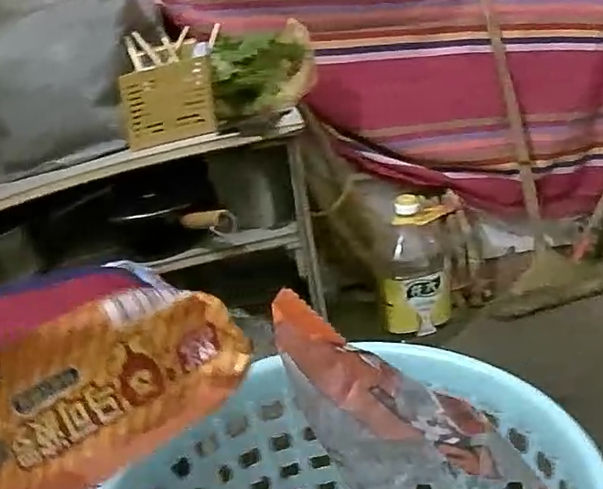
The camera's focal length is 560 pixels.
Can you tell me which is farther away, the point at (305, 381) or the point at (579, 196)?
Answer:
The point at (579, 196)
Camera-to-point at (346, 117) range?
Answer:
1.31 meters
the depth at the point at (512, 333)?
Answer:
1.19 meters
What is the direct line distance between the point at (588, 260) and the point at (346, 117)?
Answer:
0.77 meters
